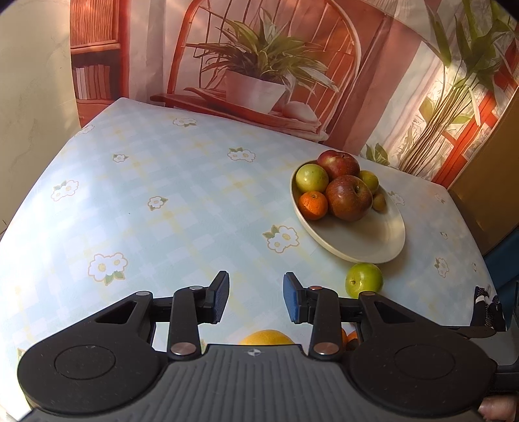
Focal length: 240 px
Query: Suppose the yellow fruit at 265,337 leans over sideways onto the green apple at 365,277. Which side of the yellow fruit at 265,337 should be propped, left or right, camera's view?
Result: right
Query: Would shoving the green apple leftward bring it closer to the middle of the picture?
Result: yes
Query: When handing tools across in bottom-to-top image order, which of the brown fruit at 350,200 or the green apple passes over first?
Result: the green apple
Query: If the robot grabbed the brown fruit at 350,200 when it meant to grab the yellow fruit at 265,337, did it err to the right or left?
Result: right
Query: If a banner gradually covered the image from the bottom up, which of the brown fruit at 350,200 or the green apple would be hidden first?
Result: the green apple
